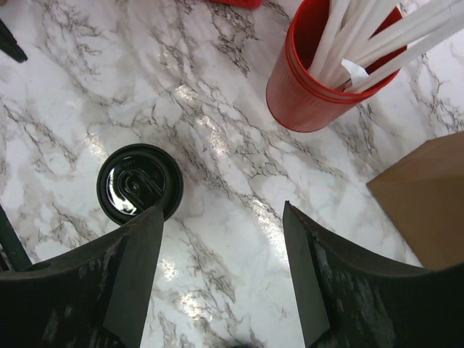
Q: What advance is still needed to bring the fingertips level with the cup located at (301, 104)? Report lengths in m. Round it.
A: 0.17 m
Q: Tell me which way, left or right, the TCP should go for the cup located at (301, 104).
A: Right
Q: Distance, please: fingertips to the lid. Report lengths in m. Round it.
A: 0.16 m
